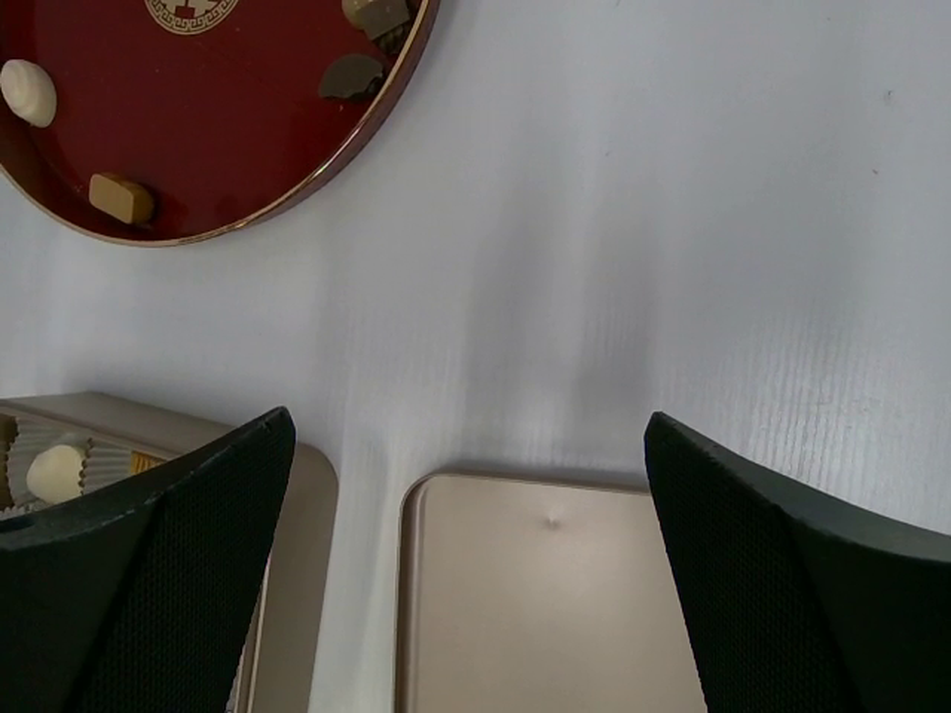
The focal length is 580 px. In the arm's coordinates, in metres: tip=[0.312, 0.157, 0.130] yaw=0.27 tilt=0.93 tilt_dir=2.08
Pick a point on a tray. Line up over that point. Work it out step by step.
Tray: pixel (213, 118)
Spot straight below the gripper: (549, 401)
Gap right in the image: about -0.175 m
Gap up in the image: about 0.144 m
Image right, in the arm's axes = (cos(yaw), sin(yaw)) = (cos(0.27), sin(0.27)) = (0.964, 0.267)
Image up, in the arm's axes = (-sin(yaw), cos(yaw)) = (-0.267, 0.964)
Move = gap right * image right + gap up * image up = -0.175 * (0.964, 0.267) + 0.144 * (-0.267, 0.964) = (-0.207, 0.092) m
Goal = tip + move = (0.312, 0.157) + (-0.207, 0.092) = (0.105, 0.249) m
Length of the move = sqrt((-0.207)^2 + 0.092^2) = 0.227 m
Lined up to begin with (within 0.02 m)? 0.227 >= 0.02, so no
